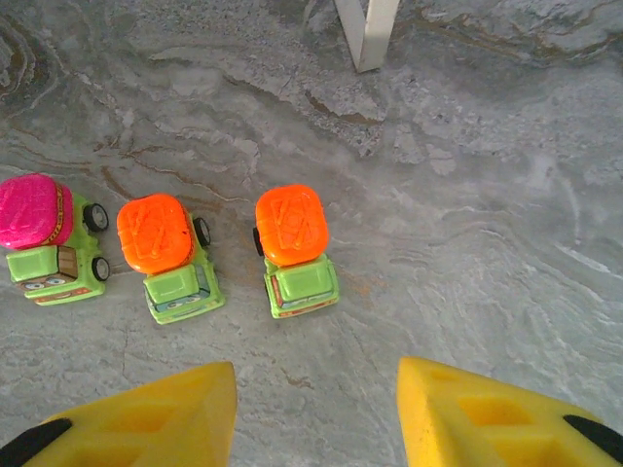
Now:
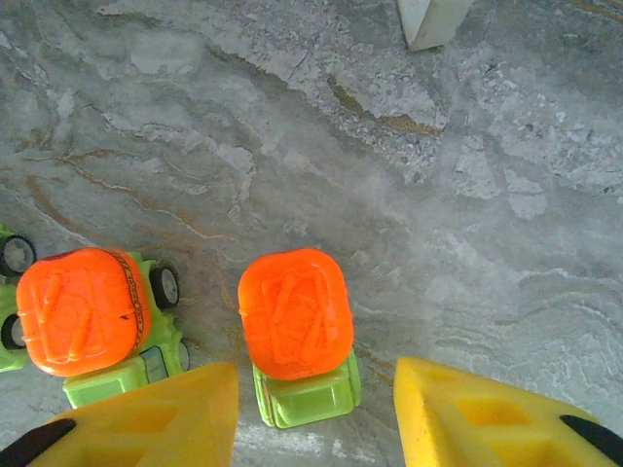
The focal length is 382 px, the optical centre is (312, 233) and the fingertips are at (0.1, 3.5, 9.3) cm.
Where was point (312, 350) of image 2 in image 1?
[302, 241]
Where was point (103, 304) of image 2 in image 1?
[171, 223]
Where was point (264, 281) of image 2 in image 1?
[271, 200]
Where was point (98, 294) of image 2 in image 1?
[168, 218]
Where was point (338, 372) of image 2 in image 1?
[320, 259]
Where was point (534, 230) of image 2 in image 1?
[449, 182]
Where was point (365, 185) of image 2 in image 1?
[334, 159]
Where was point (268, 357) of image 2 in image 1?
[275, 245]
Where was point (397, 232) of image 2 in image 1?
[358, 188]
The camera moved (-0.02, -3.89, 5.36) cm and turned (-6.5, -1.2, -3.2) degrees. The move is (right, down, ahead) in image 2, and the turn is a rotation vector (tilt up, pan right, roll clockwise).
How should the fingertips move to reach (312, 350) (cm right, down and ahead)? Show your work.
Match in image 1: (302, 241)
Lens distortion: small
With the camera's turn undone = (302, 241) rotated by (6.5, 1.2, 3.2) degrees = (311, 197)
Shift in y = 197 - 350 = -153 px
Pixels from centre = 197 - 233 = -36 px
Depth = (focal length × move down - pixels from centre × move ahead) / shift = (382 × (-3.89) - (-36) × 5.36) / (-153) = (-1485.98 - (-192.96)) / (-153) = -1293.02 / (-153) = 8.5 cm
Right of the camera = (x - centre x) × depth / focal length = (312 - 312) × 8.5 / 382 = 0.0 cm
Down from the camera = (y - centre y) × depth / focal length = (350 - 233) × 8.5 / 382 = 2.6 cm
Offset = (right, down, depth) - fingertips = (0.0, 2.6, 8.5) - (0.1, 3.5, 9.3) = (-0.1, -0.9, -0.8) cm
Between the fingers? maybe
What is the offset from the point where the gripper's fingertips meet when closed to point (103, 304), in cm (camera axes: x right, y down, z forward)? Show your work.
Match in image 1: (171, 223)
Lens distortion: small
With the camera's turn undone = (171, 223) rotated by (6.5, 1.2, 3.2) degrees = (181, 172)
Shift in y = 172 - 304 = -132 px
Pixels from centre = 172 - 233 = -61 px
Depth = (focal length × move down - pixels from centre × move ahead) / shift = (382 × (-3.89) - (-61) × 5.36) / (-132) = (-1485.98 - (-326.96)) / (-132) = -1159.02 / (-132) = 8.8 cm
Right of the camera = (x - centre x) × depth / focal length = (103 - 312) × 8.8 / 382 = -4.8 cm
Down from the camera = (y - centre y) × depth / focal length = (304 - 233) × 8.8 / 382 = 1.6 cm
Offset = (right, down, depth) - fingertips = (-4.8, 1.6, 8.8) - (0.1, 3.5, 9.3) = (-4.9, -1.9, -0.5) cm
Between the fingers? no
